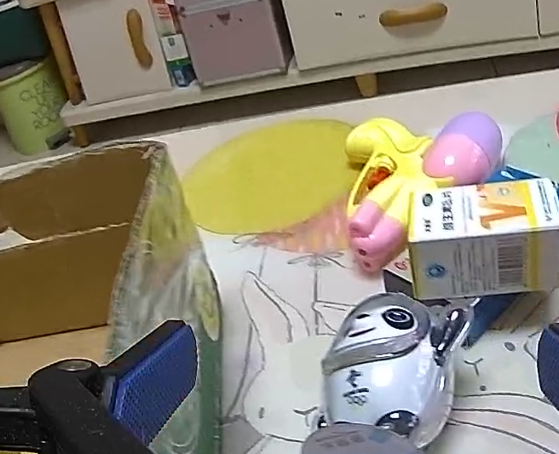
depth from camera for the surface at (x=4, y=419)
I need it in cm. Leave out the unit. 9.1
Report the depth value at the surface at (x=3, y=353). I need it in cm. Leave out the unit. 33.7
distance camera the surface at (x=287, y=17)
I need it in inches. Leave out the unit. 51.2
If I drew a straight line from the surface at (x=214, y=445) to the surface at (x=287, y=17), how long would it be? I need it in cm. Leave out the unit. 117.7
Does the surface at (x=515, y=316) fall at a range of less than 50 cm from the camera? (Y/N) Y
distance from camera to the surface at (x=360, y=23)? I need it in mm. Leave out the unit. 1270
